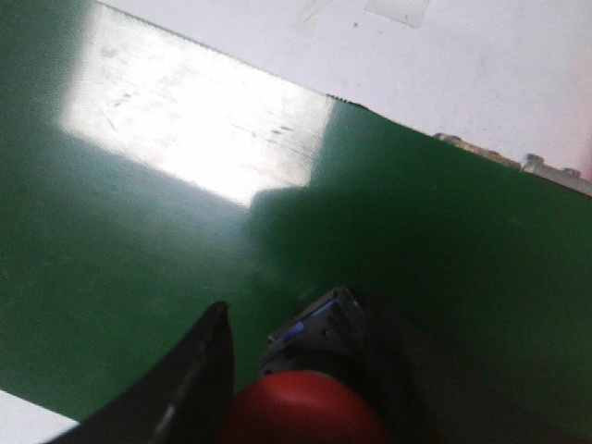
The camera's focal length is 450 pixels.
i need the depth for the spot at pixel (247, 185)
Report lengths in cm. The depth is 17.2 cm.
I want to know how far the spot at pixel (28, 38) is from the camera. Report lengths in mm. Maybe 173 mm.
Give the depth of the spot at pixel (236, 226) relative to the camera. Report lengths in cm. 17.2 cm or so.
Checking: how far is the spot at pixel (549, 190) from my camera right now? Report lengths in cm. Close to 17.0 cm.
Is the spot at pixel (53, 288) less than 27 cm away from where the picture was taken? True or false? True.
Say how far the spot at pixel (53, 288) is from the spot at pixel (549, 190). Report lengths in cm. About 18.9 cm.
